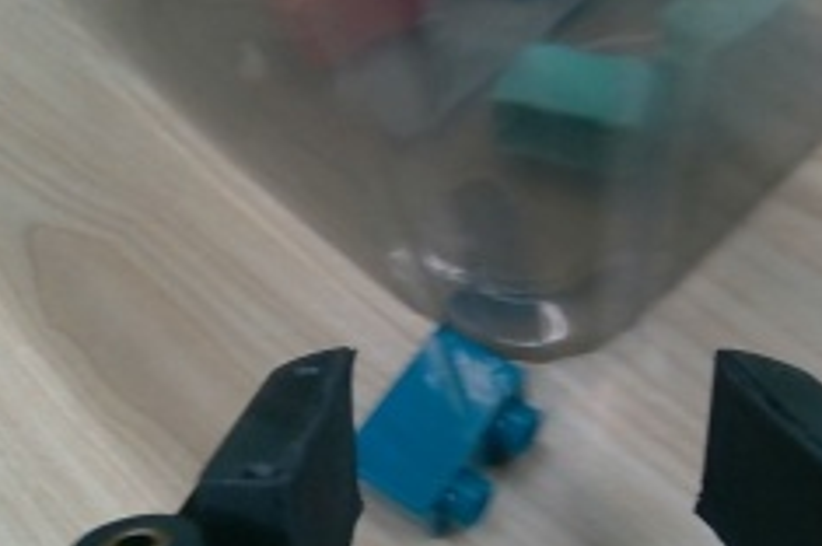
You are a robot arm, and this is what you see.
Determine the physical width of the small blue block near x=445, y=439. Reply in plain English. Measured across, the small blue block near x=445, y=439 comes to 2.4cm.
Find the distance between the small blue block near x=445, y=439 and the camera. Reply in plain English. Looking through the camera, the small blue block near x=445, y=439 is about 13.0cm away.
